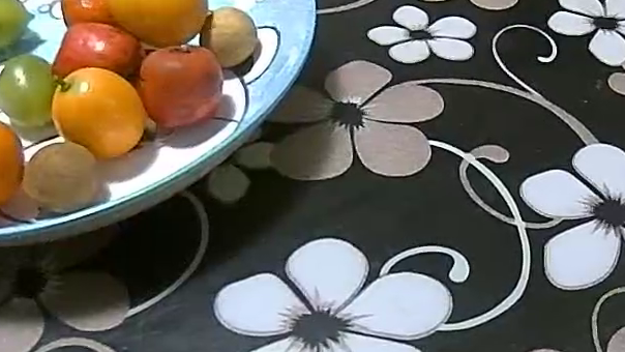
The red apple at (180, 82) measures 3.0 centimeters across.
